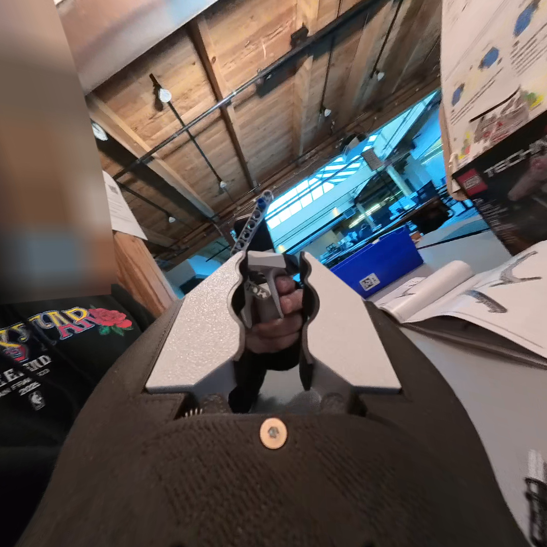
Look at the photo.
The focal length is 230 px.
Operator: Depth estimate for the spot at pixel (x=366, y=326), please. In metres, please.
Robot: It's 0.081 metres away.
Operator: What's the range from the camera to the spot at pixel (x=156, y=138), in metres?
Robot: Its depth is about 3.026 metres.
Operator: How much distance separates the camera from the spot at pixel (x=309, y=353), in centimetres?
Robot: The spot at pixel (x=309, y=353) sits about 7.2 centimetres away.
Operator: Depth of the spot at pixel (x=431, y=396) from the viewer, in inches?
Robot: I'd say 2.4 inches.
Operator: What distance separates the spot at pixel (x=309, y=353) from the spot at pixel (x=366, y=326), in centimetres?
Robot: I get 2.4 centimetres.
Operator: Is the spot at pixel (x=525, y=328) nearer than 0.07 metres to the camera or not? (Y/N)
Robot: N.
